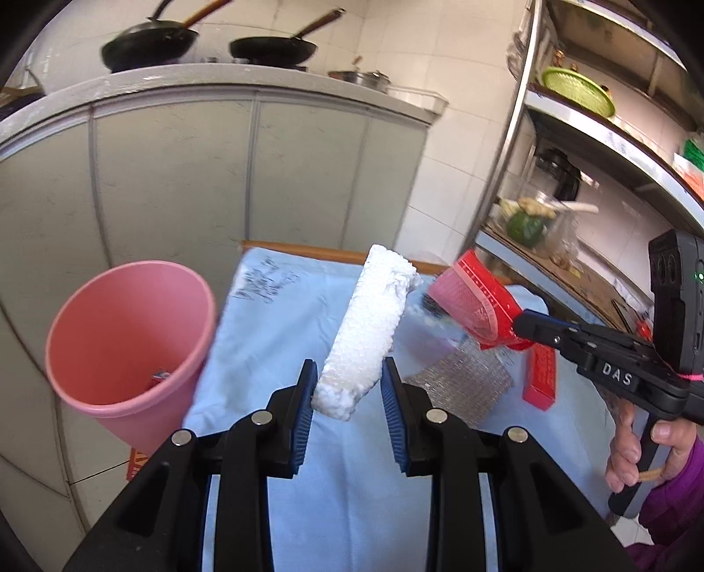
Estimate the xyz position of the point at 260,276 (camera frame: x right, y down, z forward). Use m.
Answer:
(-0.111, -0.028, 0.326)

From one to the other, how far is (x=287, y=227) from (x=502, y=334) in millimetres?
741

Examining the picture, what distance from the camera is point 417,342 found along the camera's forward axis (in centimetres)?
30.1

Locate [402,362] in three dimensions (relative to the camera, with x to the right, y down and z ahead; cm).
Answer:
(5.5, 6.6, 27.3)

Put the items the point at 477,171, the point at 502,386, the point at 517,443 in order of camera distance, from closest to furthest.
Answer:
the point at 517,443 < the point at 502,386 < the point at 477,171

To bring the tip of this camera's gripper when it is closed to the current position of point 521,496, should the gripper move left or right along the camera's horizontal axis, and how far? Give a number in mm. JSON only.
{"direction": "right", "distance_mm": 41}

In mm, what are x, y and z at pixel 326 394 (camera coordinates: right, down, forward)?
(-9, 38, 103)

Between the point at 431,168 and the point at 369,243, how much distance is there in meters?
0.438

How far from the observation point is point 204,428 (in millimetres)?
163

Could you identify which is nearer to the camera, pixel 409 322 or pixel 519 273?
pixel 409 322

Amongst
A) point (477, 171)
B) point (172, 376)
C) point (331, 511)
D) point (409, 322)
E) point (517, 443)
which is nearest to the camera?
point (517, 443)

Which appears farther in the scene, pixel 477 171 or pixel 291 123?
pixel 477 171

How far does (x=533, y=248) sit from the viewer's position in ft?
1.821

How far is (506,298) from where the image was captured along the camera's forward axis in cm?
18.5

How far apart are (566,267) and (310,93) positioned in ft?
2.667

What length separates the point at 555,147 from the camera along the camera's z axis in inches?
24.47

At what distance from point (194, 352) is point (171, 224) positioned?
0.495m

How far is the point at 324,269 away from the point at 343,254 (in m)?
0.050

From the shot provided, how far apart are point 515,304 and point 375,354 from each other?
0.446 feet

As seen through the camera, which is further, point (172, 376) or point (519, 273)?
point (519, 273)

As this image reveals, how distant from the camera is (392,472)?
0.178m

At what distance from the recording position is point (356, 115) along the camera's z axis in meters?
0.708

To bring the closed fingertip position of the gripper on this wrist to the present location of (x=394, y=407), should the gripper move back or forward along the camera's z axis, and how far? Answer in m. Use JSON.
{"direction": "back", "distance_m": 0.041}

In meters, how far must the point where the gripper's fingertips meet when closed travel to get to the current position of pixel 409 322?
0.208

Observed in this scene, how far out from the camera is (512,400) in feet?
0.833

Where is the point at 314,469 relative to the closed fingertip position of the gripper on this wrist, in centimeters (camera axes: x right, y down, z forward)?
(-2.6, 9.0, 4.0)

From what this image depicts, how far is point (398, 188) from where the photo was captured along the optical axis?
3.559 ft
